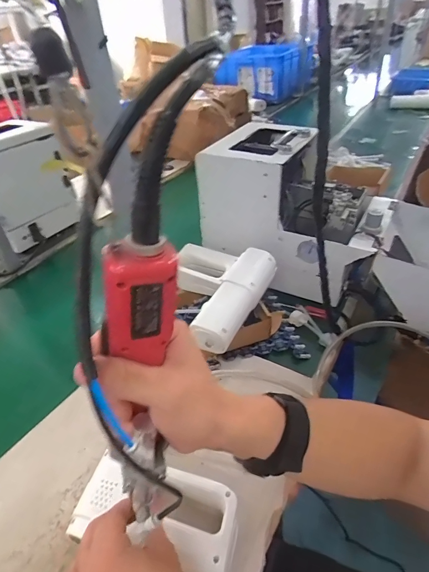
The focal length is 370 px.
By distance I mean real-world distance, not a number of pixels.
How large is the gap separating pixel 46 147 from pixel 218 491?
94.8cm

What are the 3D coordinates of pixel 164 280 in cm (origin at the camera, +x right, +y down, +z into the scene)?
(-2.7, -0.3, 19.7)

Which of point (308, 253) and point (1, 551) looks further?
point (308, 253)

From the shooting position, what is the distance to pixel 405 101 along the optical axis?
2.280m

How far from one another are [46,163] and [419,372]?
106.3cm

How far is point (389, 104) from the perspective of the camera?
90.88 inches

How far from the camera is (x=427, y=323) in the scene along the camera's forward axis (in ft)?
2.198

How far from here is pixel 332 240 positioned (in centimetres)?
64.1

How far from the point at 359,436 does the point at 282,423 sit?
0.316 ft

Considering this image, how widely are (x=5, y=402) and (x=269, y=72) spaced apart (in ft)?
7.024

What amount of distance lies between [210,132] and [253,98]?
1.008m

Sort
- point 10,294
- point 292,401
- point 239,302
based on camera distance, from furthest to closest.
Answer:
1. point 10,294
2. point 239,302
3. point 292,401

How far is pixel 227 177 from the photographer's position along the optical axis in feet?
2.217

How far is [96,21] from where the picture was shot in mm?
429

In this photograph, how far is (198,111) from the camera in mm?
1345

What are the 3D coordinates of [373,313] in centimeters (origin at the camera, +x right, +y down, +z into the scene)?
(32.6, 5.6, 75.2)

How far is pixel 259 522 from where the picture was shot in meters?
0.461

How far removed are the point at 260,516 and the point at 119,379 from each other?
367 millimetres

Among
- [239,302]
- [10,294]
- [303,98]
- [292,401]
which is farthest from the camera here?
[303,98]

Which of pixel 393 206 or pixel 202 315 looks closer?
pixel 202 315

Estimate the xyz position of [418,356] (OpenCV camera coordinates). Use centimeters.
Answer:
(41.7, 14.5, 75.1)

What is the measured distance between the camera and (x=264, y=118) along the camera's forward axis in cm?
203.3
